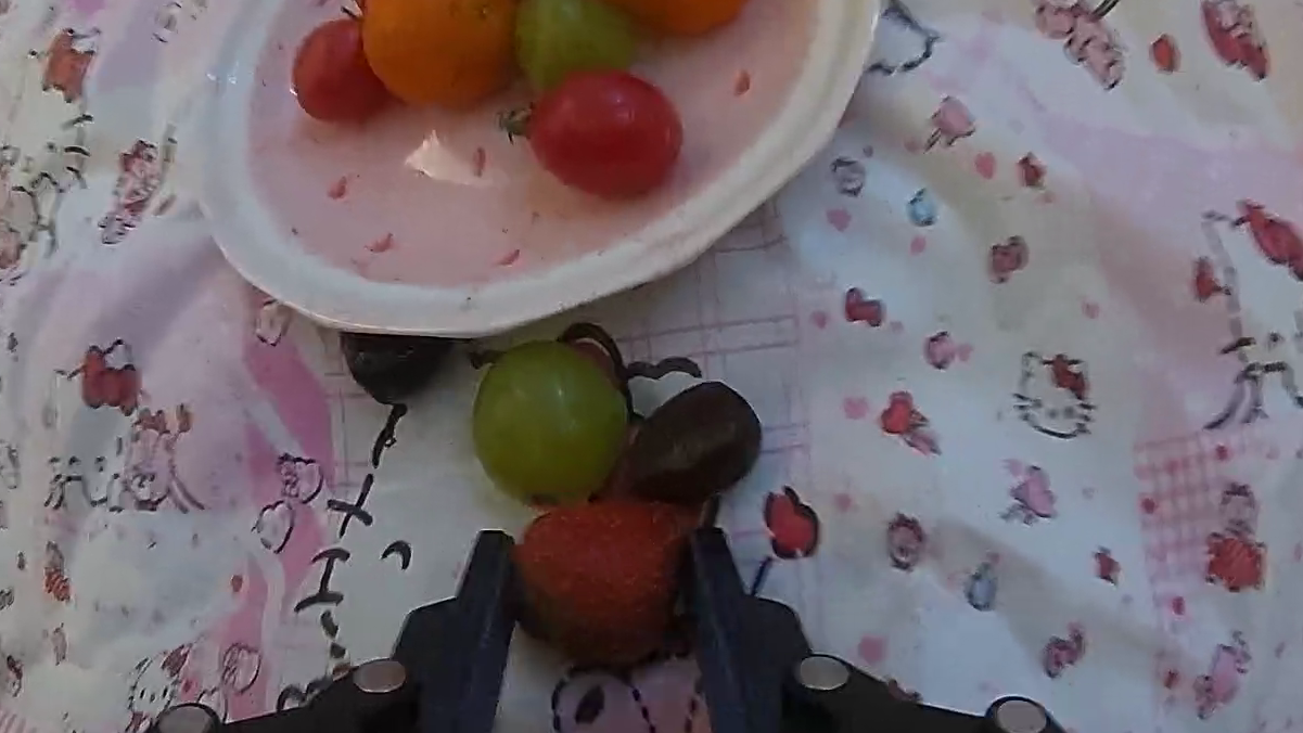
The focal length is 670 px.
width of the green grape at pixel (546, 419) = 1.2 inches
measured distance the strawberry at pixel (601, 582) to the green grape at pixel (546, 419) = 1.3 inches
